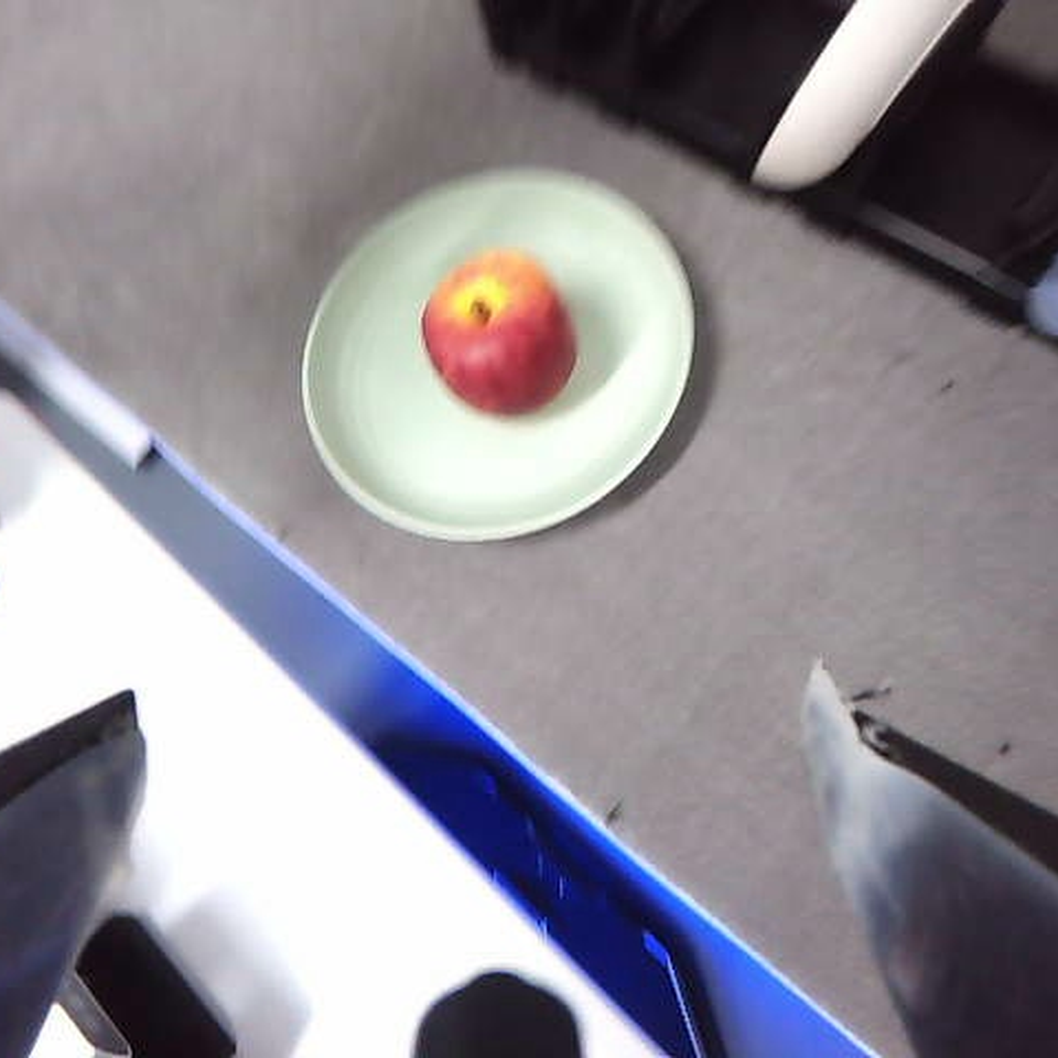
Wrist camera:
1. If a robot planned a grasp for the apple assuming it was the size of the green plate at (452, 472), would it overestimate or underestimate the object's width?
overestimate
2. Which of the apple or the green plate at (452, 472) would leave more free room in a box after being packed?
the apple
